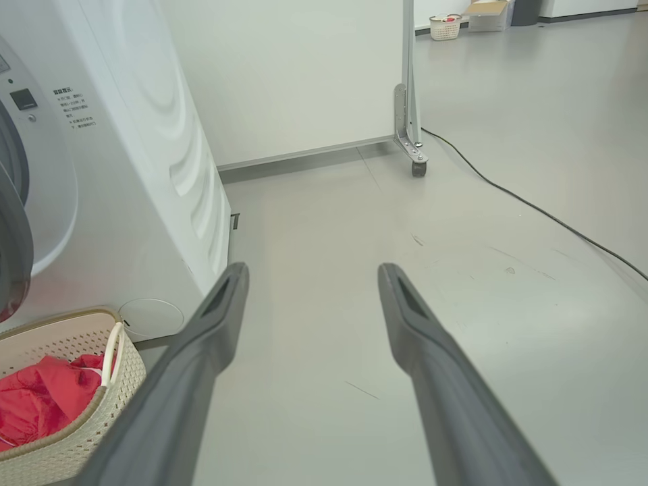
quick check: the basket at (38, 460) or the red clothes at (17, 405) closer to cam?
The basket is closer.
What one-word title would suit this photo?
Laundry
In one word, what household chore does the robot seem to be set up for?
Washing
How far off is the wheeled stand at (408, 88) from whoever took this picture? Report lengths in m.
Somewhere near 1.163 m.
Need depth of the washing machine at (138, 169) from the camera. Report lengths in m.
Somewhere near 0.465 m.
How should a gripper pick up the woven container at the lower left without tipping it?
Grip it firmly by its handle or rim and lift it slowly, keeping it level.
